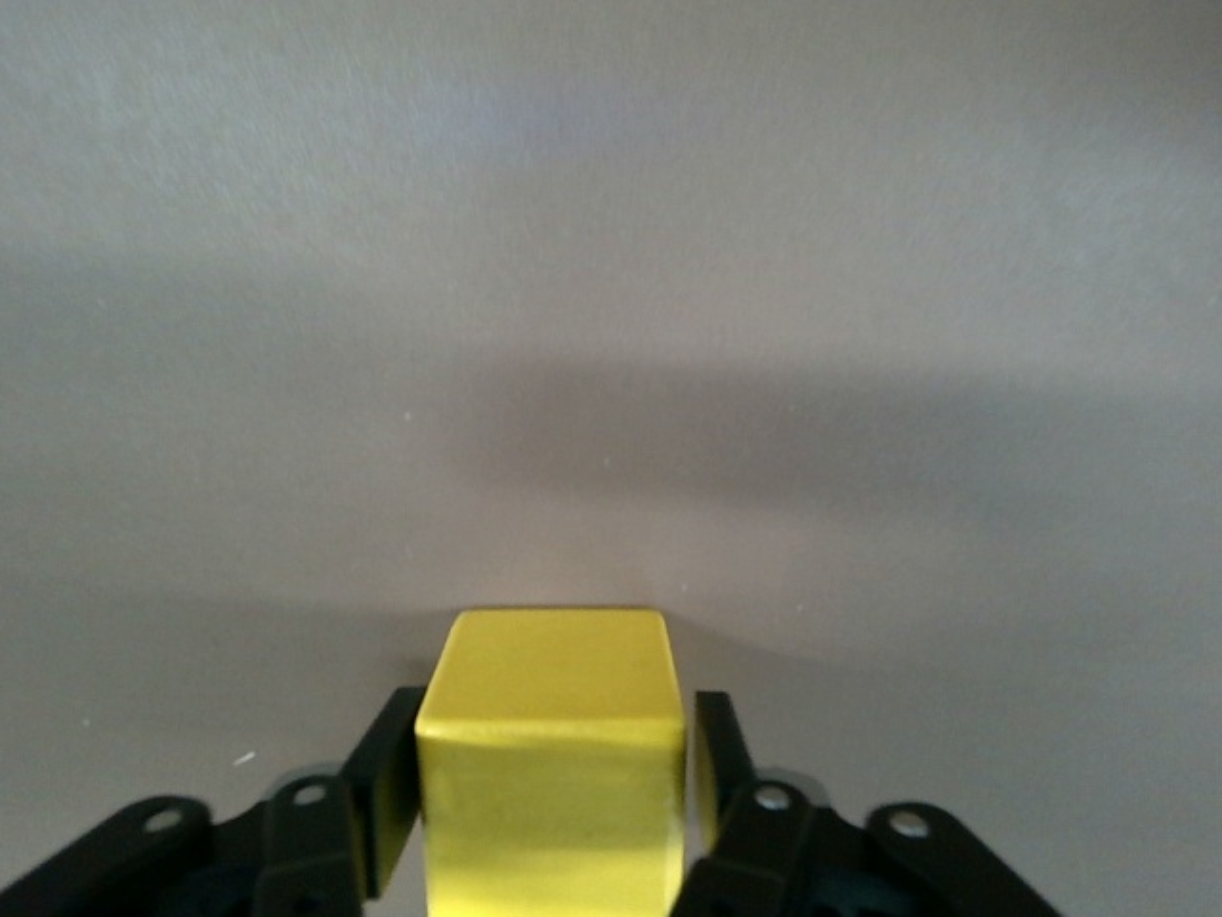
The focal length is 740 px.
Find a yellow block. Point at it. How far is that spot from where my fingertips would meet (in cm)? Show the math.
Where the fingertips would meet: pixel (567, 730), depth: about 16.4 cm
Yellow block: pixel (548, 725), depth: about 13.4 cm
Forward = object depth - fingertip depth = 13.4 - 16.4 = -3.0 cm
Right of the fingertips: about -0.1 cm
Down from the fingertips: about -1.2 cm
Straight-line distance = sqrt(forward^2 + right^2 + down^2) = sqrt((-3.0)^2 + (-0.1)^2 + (-1.2)^2) = 3.2 cm
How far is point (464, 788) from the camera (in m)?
0.134
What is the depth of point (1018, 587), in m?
0.179
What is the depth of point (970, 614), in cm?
18.0
